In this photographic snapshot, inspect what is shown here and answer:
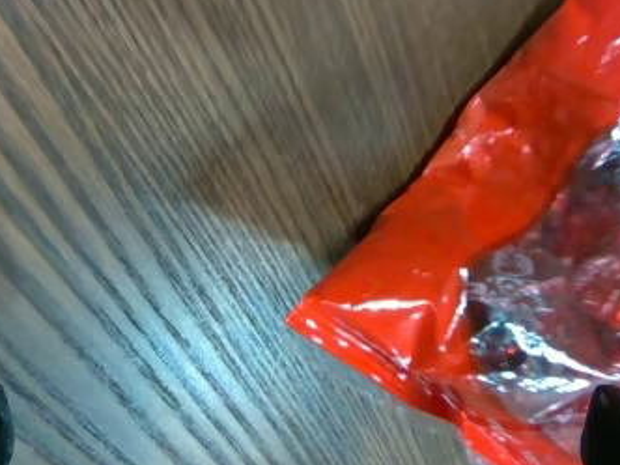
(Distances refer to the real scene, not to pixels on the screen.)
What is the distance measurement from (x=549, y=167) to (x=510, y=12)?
4.0cm

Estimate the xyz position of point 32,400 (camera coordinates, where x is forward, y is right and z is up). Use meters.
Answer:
(0.117, -0.053, -0.032)

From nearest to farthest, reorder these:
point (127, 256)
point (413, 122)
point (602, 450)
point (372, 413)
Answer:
1. point (602, 450)
2. point (127, 256)
3. point (413, 122)
4. point (372, 413)

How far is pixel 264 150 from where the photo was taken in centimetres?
12.2

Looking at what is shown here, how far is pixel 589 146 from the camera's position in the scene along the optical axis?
0.13m

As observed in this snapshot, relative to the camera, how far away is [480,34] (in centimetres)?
14.1

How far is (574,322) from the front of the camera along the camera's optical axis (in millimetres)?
127

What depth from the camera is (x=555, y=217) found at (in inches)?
5.18

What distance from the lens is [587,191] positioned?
0.13 m

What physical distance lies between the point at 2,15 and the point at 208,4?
34mm

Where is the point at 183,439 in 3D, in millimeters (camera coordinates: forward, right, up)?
(143, -29, -48)

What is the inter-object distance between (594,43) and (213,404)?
0.388ft

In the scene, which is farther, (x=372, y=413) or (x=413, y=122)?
(x=372, y=413)

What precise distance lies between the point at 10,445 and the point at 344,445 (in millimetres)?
101

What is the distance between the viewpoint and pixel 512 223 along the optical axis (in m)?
0.13

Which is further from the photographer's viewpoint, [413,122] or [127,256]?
[413,122]

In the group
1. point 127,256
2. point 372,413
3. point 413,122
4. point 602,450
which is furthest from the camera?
point 372,413

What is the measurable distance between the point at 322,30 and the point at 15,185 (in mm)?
64

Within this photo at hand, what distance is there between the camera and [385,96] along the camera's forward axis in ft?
0.44

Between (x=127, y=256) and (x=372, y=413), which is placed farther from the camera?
(x=372, y=413)

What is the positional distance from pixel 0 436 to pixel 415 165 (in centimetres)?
10.2

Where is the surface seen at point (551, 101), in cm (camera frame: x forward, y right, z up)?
(13.4, 5.4, 2.9)

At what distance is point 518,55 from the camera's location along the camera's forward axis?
141 millimetres
